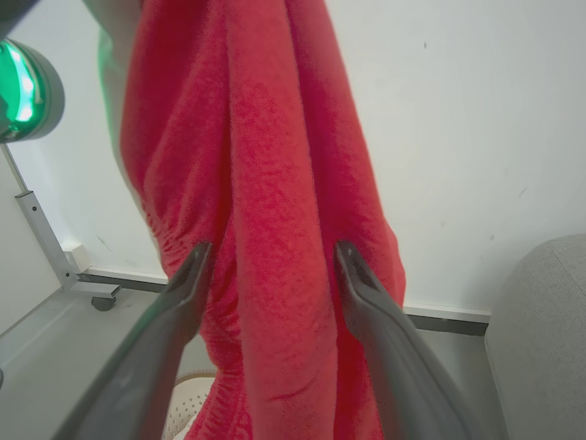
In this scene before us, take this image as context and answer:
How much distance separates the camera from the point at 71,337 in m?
0.755

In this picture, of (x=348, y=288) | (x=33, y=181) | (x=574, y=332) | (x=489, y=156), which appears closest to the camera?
(x=348, y=288)

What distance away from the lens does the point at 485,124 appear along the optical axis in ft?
1.574

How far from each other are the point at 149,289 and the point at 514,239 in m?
0.918

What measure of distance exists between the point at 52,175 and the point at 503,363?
3.569 feet

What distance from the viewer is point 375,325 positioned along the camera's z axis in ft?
0.250

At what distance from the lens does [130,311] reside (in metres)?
0.819

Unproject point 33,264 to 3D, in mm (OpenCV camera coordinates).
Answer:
(-687, 116, 747)

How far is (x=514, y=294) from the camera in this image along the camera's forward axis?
42.6 cm

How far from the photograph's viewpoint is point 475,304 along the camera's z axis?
0.610 meters

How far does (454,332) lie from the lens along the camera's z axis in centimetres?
65.1

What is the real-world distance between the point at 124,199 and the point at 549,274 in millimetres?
866

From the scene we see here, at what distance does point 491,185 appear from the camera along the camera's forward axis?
1.679 ft

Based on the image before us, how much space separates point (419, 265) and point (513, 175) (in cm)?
22.6

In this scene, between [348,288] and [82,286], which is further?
[82,286]

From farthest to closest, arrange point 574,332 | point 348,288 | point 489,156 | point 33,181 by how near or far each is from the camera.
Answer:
point 33,181 > point 489,156 > point 574,332 > point 348,288

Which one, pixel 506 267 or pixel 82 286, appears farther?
pixel 82 286

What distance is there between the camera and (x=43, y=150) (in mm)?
767

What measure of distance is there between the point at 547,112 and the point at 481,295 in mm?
344

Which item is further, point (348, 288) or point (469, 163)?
point (469, 163)

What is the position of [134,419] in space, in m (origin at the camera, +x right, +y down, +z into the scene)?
(-0.031, 0.039, 0.054)

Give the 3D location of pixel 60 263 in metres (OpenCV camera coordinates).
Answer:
(-0.649, 0.119, 0.795)

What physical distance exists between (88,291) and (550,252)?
1.029m
